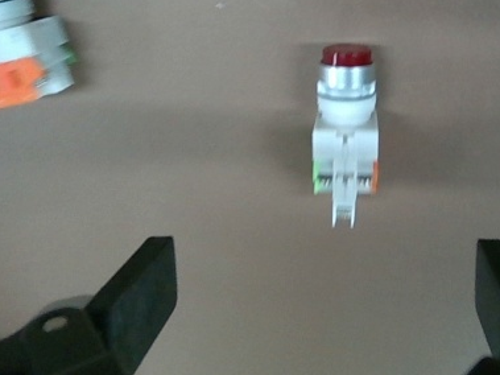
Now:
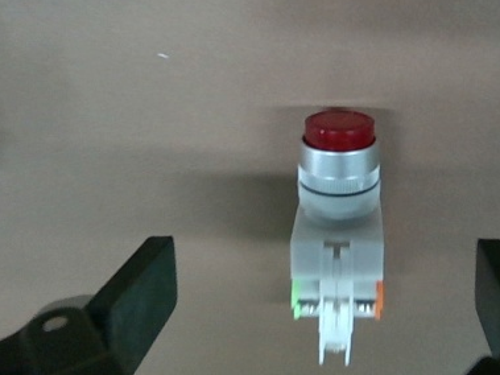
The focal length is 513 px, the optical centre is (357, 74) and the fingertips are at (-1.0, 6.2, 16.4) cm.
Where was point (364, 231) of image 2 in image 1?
[364, 125]
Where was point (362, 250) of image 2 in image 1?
[363, 138]
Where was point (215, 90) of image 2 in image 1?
[257, 31]
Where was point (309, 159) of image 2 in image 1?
[325, 74]
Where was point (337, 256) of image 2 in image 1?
[345, 143]
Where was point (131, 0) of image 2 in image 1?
out of view
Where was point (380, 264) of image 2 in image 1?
[376, 148]
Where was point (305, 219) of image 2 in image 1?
[322, 119]
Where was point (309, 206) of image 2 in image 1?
[325, 108]
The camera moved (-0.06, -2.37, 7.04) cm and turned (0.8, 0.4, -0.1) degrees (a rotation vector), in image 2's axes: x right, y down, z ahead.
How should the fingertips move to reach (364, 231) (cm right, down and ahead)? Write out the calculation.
Match in image 1: (364, 125)
Lens distortion: small
Without the rotation = (364, 125) rotated by (-0.8, -0.4, 0.1) degrees = (360, 132)
Disparity in y = 132 - 231 = -99 px
Pixels from centre = 132 - 74 = 58 px
Depth = (focal length · move down - pixels from centre · move ahead) / disparity = (513 · (-2.37) - 58 · 7.04) / (-99) = (-1215.81 - 408.32) / (-99) = -1624.13 / (-99) = 16.4 cm
Right of the camera = (x - centre x) · depth / focal length = (364 - 357) · 16.4 / 513 = 0.2 cm
Down from the camera = (y - centre y) · depth / focal length = (231 - 74) · 16.4 / 513 = 5.0 cm
Offset = (right, down, depth) - fingertips = (0.2, 5.0, 16.4) - (-1.0, 6.2, 16.4) = (1.2, -1.2, 0.0) cm
Is that point where the fingertips would close? maybe
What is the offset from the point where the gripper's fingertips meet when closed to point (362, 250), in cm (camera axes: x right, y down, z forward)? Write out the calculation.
Match in image 1: (363, 138)
Lens distortion: small
Without the rotation = (363, 138) rotated by (-0.8, -0.4, 0.1) degrees = (359, 145)
Disparity in y = 145 - 250 = -105 px
Pixels from centre = 145 - 74 = 71 px
Depth = (focal length · move down - pixels from centre · move ahead) / disparity = (513 · (-2.37) - 71 · 7.04) / (-105) = (-1215.81 - 499.84) / (-105) = -1715.65 / (-105) = 16.3 cm
Right of the camera = (x - centre x) · depth / focal length = (362 - 357) · 16.3 / 513 = 0.2 cm
Down from the camera = (y - centre y) · depth / focal length = (250 - 74) · 16.3 / 513 = 5.6 cm
Offset = (right, down, depth) - fingertips = (0.2, 5.6, 16.3) - (-1.0, 6.2, 16.4) = (1.2, -0.6, -0.1) cm
Is that point where the fingertips would close? yes
